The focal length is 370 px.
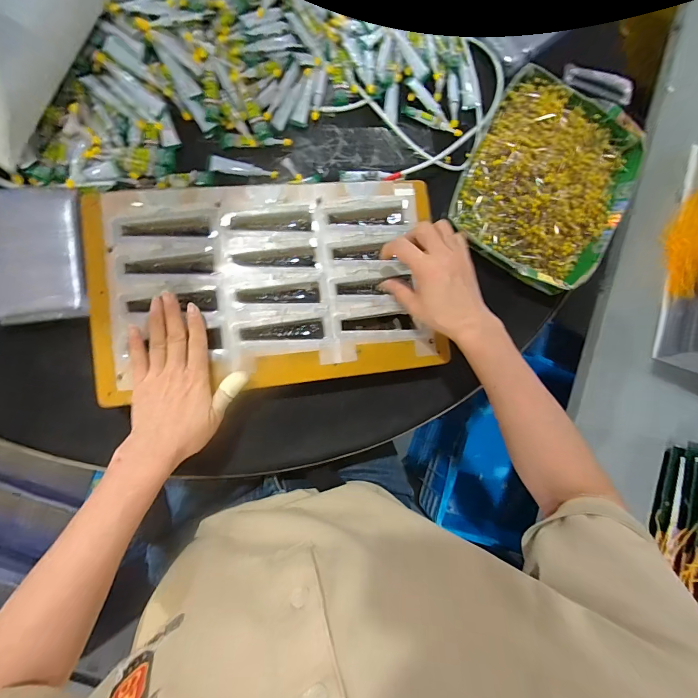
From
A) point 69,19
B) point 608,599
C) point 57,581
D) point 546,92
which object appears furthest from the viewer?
point 546,92

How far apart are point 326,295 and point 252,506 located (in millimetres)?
247

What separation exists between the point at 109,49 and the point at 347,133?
28.7cm

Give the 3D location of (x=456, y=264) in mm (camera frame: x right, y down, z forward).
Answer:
(110, -86, 375)

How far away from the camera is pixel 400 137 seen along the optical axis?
493mm

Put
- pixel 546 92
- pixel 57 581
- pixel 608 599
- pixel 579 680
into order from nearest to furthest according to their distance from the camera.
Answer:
pixel 579 680, pixel 608 599, pixel 57 581, pixel 546 92

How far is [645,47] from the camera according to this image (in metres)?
0.600

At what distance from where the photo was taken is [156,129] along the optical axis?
0.438 metres

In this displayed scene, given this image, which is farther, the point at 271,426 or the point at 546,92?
the point at 546,92

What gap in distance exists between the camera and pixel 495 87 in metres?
0.509

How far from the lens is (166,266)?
1.340 ft

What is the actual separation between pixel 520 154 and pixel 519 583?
49.1cm

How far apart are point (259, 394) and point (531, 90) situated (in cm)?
54.0

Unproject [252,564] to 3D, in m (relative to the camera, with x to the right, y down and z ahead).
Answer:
(-0.065, 0.145, 0.248)

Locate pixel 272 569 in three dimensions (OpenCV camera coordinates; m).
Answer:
(-0.049, 0.143, 0.239)

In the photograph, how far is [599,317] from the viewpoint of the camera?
0.527 meters

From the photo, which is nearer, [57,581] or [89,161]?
[57,581]

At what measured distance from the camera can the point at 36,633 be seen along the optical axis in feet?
0.864

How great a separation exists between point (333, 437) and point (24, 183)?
456 mm

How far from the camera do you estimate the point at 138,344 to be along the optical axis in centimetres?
37.3

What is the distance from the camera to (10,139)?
37.0 cm

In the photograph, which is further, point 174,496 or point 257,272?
point 174,496

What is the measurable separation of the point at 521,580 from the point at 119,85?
62.5cm
